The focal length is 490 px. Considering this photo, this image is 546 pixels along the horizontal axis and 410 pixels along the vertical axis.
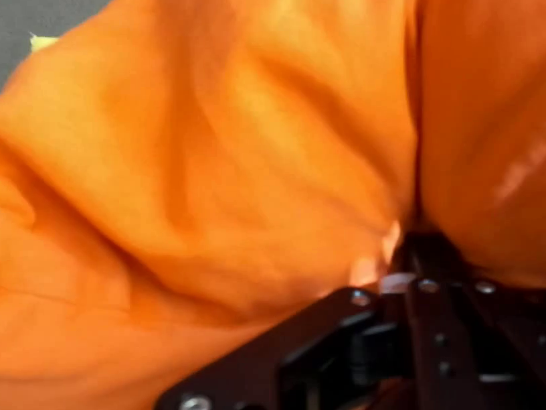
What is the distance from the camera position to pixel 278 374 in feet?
0.308

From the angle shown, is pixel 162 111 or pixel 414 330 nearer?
pixel 414 330

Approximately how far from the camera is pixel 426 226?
0.502 feet

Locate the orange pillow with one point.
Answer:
(207, 173)

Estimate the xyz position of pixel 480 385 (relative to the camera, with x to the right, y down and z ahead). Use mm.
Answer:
(36, 31, 81)

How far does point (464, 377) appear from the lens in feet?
0.270

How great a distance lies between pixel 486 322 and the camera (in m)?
0.106

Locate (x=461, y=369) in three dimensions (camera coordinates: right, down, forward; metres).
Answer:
(0.034, 0.030, 0.085)

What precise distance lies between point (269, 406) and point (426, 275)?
65 millimetres

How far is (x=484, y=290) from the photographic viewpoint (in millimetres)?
120

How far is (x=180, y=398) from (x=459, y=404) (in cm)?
4.8

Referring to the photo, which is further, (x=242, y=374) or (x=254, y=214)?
(x=254, y=214)

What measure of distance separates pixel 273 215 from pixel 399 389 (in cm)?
6.3

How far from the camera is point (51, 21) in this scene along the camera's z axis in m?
1.249

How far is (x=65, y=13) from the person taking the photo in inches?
48.32

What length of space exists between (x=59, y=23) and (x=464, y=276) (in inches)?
51.87

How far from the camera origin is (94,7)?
119.5cm
